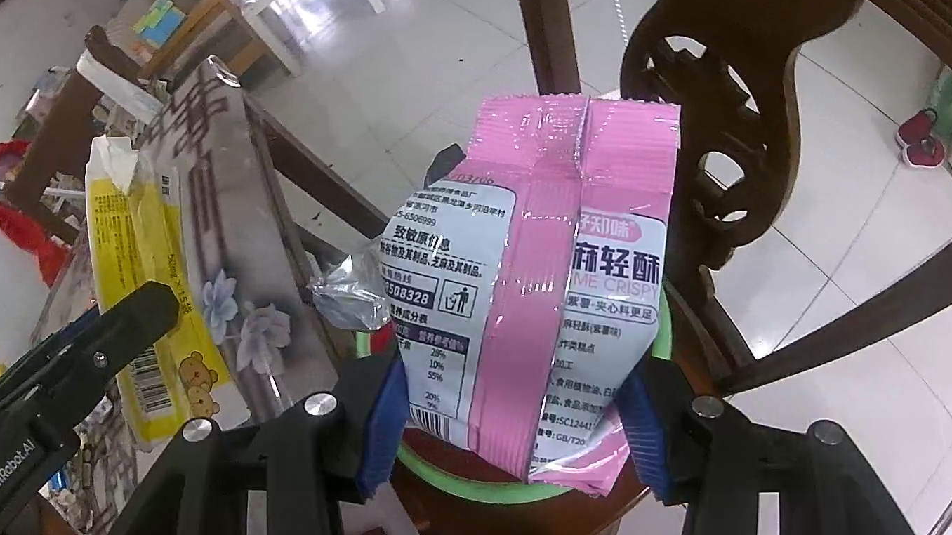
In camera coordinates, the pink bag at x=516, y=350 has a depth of 4 in.
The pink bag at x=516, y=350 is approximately 3 in in width.
